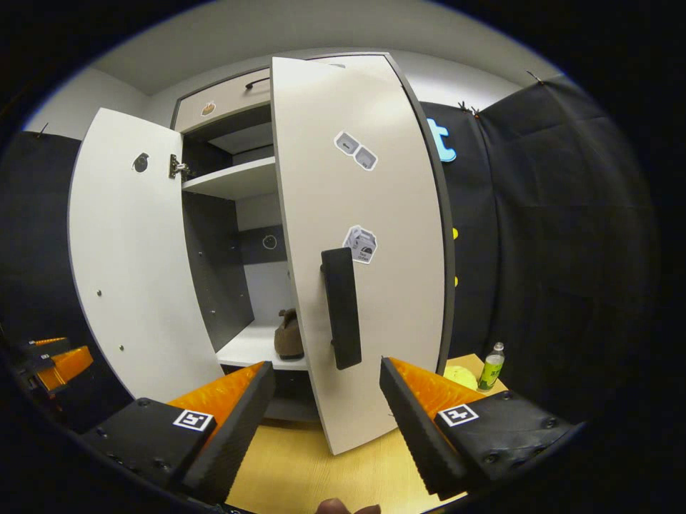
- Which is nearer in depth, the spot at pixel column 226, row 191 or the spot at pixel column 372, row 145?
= spot at pixel column 372, row 145
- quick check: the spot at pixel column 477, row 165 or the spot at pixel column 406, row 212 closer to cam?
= spot at pixel column 406, row 212
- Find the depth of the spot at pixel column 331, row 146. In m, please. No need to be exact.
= 0.26
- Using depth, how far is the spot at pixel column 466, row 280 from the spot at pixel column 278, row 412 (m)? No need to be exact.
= 1.01
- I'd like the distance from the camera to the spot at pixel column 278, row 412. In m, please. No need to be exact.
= 0.45
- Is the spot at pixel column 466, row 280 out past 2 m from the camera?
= No
